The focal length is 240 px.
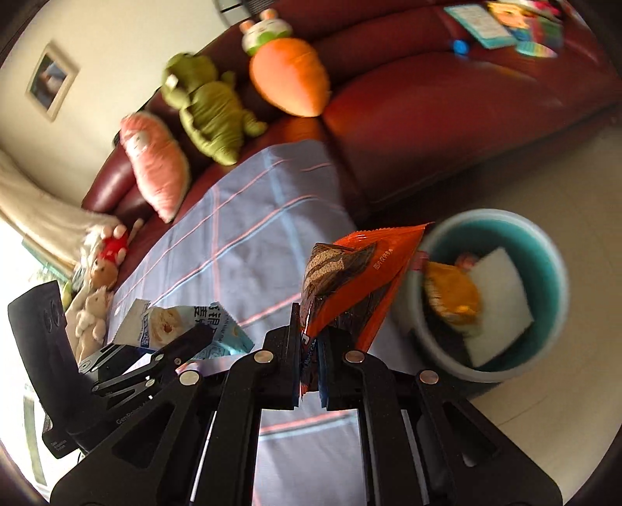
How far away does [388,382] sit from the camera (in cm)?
6.2

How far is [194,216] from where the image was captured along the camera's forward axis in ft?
1.930

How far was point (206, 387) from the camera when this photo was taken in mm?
63

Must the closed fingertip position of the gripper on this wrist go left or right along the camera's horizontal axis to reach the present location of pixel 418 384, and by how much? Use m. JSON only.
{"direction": "right", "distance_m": 0.034}

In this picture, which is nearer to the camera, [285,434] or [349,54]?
[285,434]

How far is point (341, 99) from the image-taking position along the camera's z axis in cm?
66.1

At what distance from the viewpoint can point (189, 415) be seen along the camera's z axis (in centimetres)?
4.8

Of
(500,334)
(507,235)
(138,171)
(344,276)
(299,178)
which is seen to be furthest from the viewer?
(138,171)

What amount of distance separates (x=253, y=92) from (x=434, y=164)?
0.701 metres

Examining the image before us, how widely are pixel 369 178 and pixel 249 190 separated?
257mm

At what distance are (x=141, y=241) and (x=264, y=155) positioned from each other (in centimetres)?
84.1

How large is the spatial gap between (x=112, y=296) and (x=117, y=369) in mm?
916

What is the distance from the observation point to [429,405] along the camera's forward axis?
0.050 m

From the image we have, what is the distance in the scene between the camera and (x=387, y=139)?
0.474 m

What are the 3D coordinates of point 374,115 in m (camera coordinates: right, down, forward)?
(0.172, -0.344, 0.523)

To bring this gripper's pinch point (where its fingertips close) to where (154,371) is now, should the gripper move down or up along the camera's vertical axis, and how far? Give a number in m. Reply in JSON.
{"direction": "down", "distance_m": 0.040}

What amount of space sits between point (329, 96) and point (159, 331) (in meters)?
0.840

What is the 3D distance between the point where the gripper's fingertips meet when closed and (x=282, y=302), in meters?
0.178

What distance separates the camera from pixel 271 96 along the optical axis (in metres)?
0.715

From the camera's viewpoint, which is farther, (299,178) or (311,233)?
(299,178)

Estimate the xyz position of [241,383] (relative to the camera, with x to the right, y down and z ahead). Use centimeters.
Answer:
(-2.0, 3.9, 6.1)

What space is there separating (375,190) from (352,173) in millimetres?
63

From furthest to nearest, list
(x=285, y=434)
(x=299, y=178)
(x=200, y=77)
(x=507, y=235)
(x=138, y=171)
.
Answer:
(x=138, y=171), (x=200, y=77), (x=299, y=178), (x=507, y=235), (x=285, y=434)

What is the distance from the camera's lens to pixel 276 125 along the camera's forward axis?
779 millimetres

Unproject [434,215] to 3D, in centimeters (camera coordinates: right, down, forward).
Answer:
(35.4, -10.0, 59.9)

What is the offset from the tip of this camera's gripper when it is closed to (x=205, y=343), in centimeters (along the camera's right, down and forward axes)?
(-8.0, 3.5, 3.4)

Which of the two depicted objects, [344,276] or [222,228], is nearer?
[344,276]
